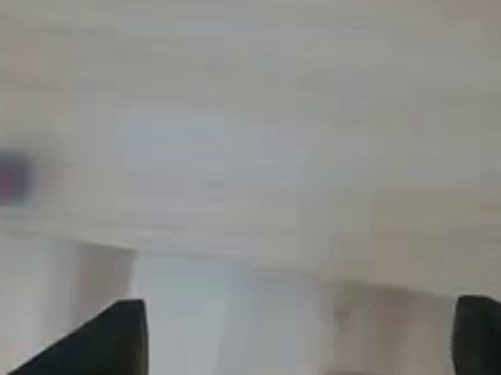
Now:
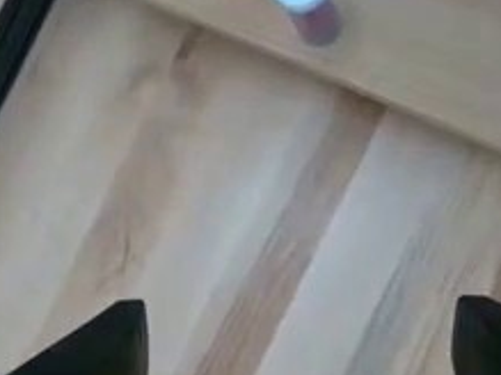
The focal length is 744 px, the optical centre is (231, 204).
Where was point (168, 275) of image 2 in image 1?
out of view
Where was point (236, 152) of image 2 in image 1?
out of view
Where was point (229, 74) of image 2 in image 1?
out of view
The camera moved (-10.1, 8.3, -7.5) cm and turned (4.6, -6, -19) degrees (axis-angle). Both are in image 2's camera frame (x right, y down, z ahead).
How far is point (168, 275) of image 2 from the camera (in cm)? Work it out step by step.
In image 1: out of view, so can't triangulate
Estimated depth ≈ 43.9 cm
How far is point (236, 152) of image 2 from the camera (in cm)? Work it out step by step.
In image 1: out of view, so can't triangulate
Estimated depth ≈ 43.8 cm
